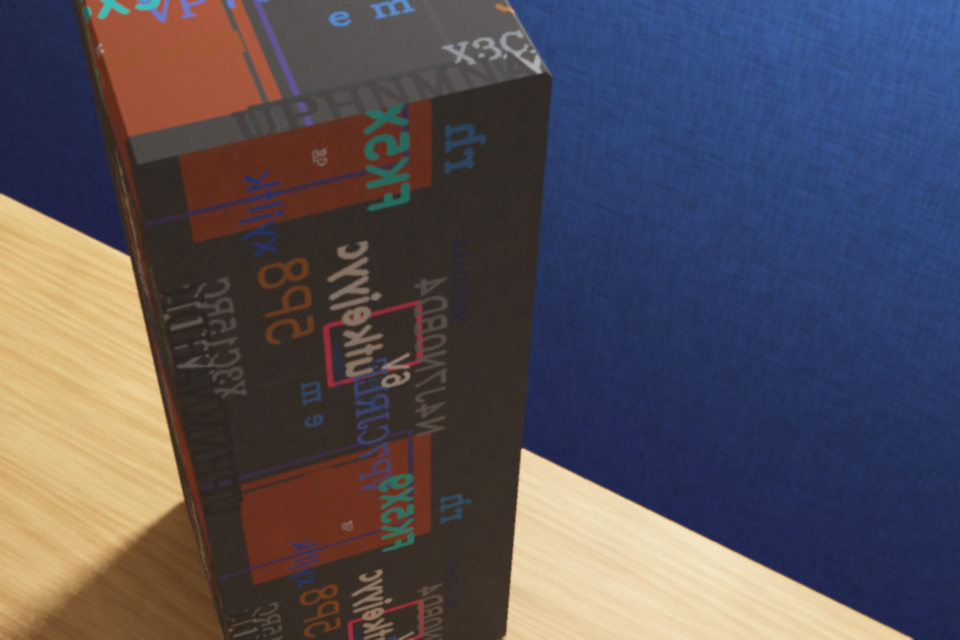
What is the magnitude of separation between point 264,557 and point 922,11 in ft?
1.51

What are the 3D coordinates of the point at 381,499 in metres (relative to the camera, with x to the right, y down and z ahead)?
(-0.022, 0.040, 0.338)

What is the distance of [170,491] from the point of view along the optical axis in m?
0.44

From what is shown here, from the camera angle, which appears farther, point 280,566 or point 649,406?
point 649,406

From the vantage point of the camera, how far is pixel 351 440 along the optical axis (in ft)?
1.04

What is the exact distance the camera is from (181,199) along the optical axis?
249mm

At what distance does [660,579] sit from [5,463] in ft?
0.63

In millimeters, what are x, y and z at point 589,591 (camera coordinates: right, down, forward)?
(30, 75, 420)

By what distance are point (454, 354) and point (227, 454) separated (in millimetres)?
50

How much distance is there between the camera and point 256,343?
0.28 m

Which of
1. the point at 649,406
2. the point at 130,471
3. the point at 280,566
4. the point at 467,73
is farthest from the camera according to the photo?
the point at 649,406

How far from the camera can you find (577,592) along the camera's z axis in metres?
0.42

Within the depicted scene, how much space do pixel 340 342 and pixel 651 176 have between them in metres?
0.57

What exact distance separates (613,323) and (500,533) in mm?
582

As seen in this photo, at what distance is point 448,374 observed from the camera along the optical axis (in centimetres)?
31.1

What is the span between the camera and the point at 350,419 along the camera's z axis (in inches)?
12.24

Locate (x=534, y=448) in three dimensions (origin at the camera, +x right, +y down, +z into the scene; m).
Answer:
(0.039, 0.092, 1.085)

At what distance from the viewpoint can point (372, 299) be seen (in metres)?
0.28

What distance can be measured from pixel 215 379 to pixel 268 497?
44 millimetres

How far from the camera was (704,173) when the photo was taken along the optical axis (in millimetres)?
815

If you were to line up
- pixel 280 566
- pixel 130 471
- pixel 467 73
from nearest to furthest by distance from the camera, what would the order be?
pixel 467 73
pixel 280 566
pixel 130 471

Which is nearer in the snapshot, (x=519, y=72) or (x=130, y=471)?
(x=519, y=72)
